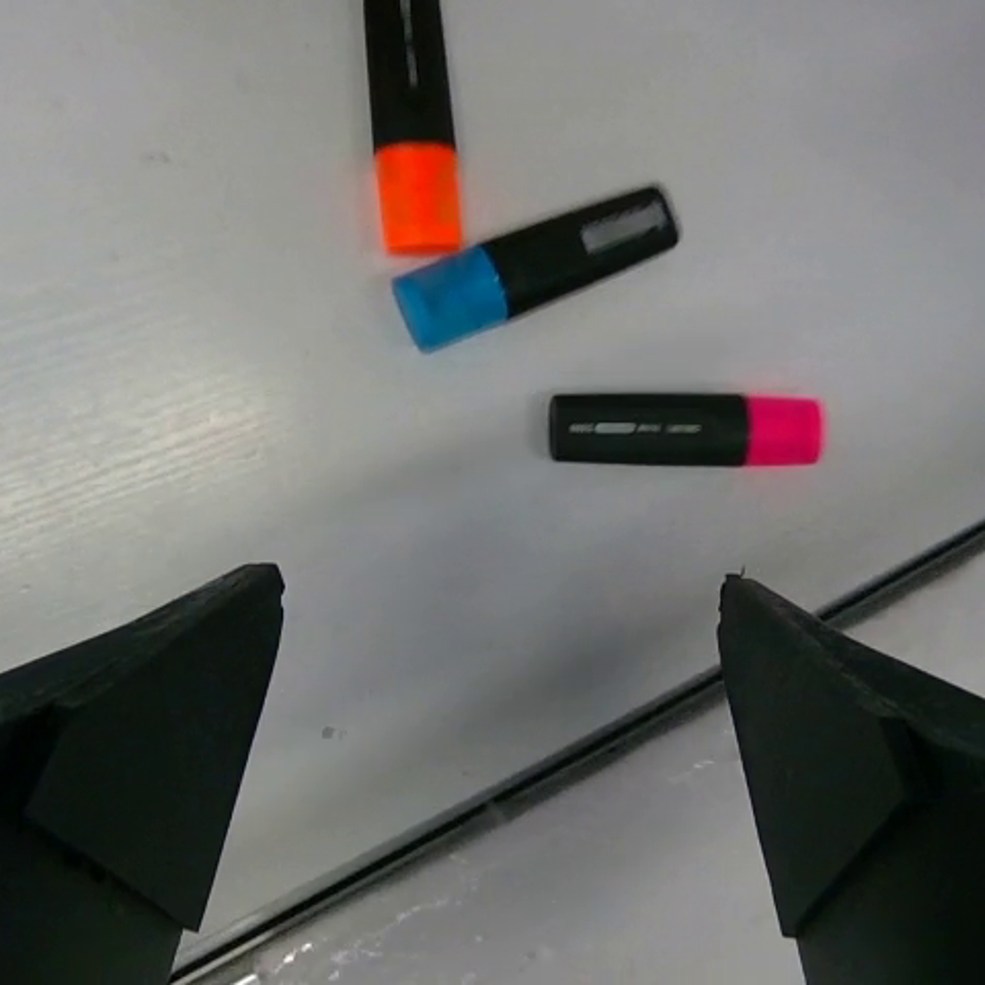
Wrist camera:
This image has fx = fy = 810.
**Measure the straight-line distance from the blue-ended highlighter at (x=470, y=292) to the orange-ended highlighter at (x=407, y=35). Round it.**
8 cm.

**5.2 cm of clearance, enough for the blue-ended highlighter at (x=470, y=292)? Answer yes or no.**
Yes.

